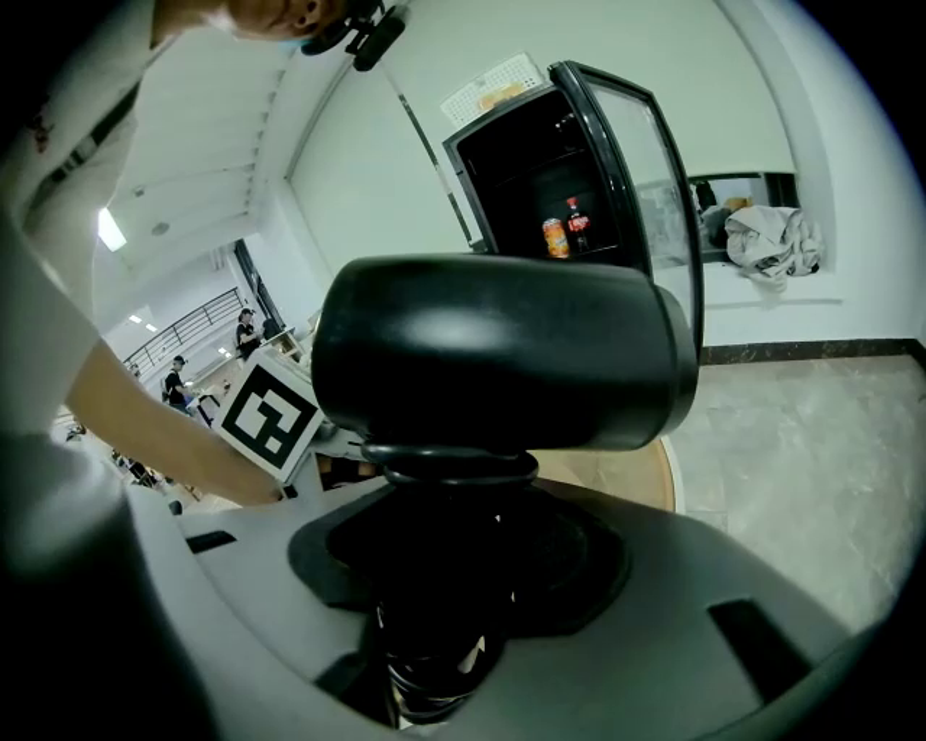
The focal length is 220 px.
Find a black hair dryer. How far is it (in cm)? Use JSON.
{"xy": [494, 355], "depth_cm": 6.2}
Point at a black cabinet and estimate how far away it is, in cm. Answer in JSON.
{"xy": [579, 174], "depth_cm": 45.1}
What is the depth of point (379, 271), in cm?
7.2
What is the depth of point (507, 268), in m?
0.067
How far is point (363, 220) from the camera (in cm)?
150.6
